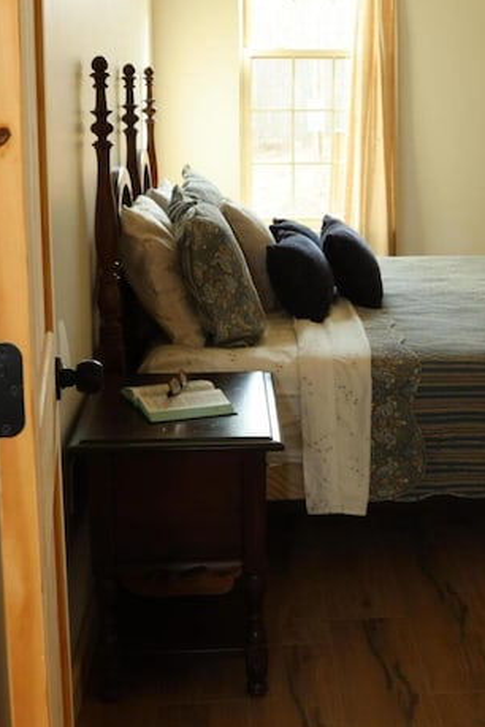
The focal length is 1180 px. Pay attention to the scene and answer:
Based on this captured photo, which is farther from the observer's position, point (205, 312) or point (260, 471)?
point (205, 312)

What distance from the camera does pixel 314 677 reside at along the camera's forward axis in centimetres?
298

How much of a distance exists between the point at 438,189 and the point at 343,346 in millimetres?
3099

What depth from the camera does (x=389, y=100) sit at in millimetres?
6244

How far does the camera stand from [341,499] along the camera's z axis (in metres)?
3.48

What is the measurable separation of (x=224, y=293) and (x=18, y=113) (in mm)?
2203

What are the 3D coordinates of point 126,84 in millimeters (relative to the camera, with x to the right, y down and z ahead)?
(-432, -1034, 4353)

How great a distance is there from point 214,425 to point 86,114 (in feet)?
3.60

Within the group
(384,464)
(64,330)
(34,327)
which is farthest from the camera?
(384,464)

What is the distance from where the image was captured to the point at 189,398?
298 cm

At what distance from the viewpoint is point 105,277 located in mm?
3344

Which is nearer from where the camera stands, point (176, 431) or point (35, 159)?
point (35, 159)

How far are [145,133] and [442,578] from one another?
2.81 metres

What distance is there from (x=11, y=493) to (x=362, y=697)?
1698 millimetres

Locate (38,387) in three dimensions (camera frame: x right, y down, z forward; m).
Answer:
(-0.25, 0.03, 1.48)

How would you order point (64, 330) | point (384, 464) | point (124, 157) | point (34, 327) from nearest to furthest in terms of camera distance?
point (34, 327)
point (64, 330)
point (384, 464)
point (124, 157)

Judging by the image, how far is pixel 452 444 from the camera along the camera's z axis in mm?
3488

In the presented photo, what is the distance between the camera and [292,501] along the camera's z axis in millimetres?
3562

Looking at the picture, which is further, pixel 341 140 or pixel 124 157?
pixel 341 140

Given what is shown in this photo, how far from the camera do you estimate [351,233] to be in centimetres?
432

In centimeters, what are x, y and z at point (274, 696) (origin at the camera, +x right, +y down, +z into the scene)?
(8, 79, 290)

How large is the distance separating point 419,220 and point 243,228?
2649mm

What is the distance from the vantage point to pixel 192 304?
360 cm
